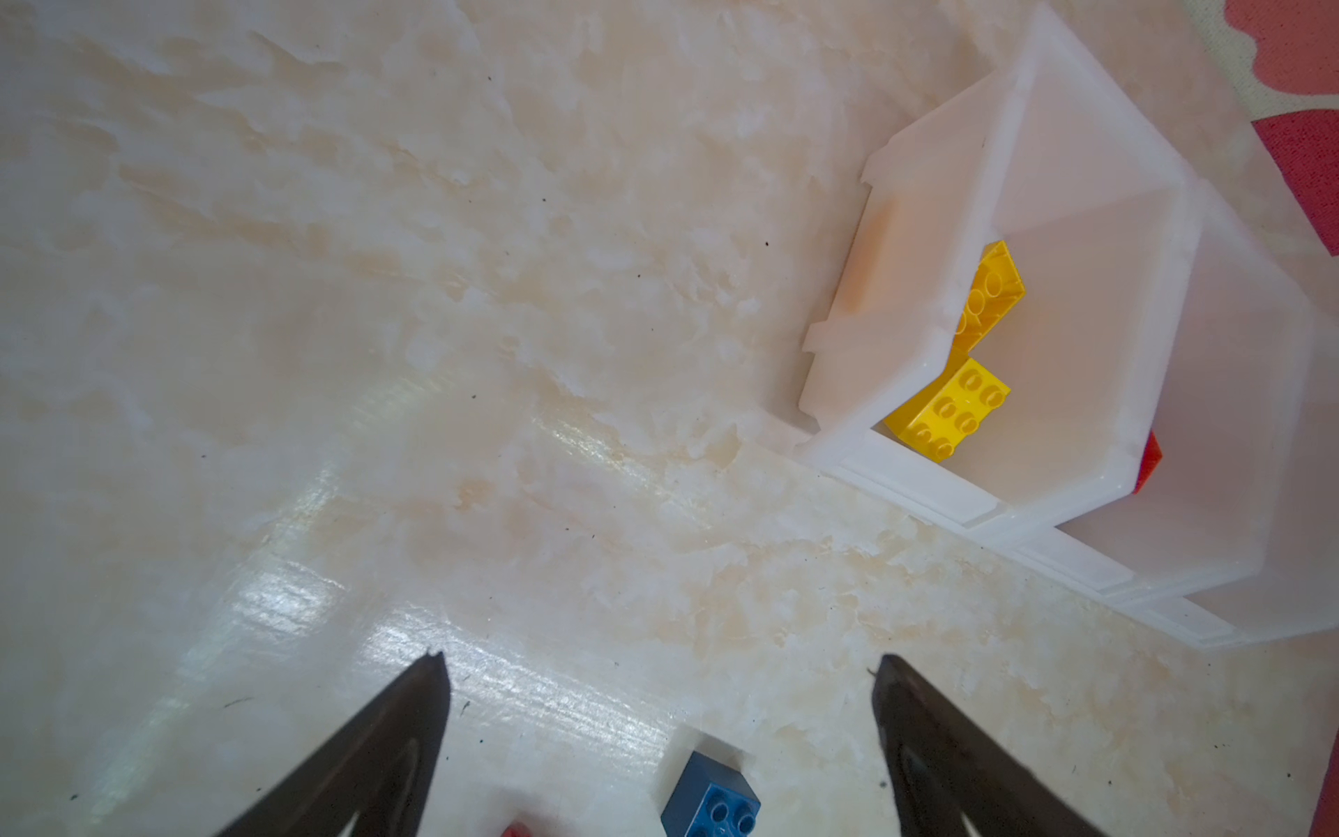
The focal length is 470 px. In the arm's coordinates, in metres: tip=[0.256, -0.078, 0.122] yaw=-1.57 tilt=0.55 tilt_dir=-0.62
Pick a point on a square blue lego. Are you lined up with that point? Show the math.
Square blue lego: pixel (713, 803)
Going straight down, the gripper lands at: (566, 530)
Gap right in the image ~ 0.061 m
Gap up in the image ~ -0.114 m
Image right, in the arm's axes = (cos(yaw), sin(yaw)) = (cos(-1.57), sin(-1.57)) = (0.001, -1.000)
Image up, in the arm's axes = (-sin(yaw), cos(yaw)) = (1.000, 0.001)
Move = gap right * image right + gap up * image up = 0.061 * (0.001, -1.000) + (-0.114) * (1.000, 0.001) = (-0.114, -0.061) m
Target = tip + move = (0.256, -0.078) + (-0.114, -0.061) = (0.142, -0.139) m
Distance to move = sqrt((-0.114)**2 + (-0.061)**2) = 0.129 m
Lined up (within 0.02 m)? 0.129 >= 0.02, so no
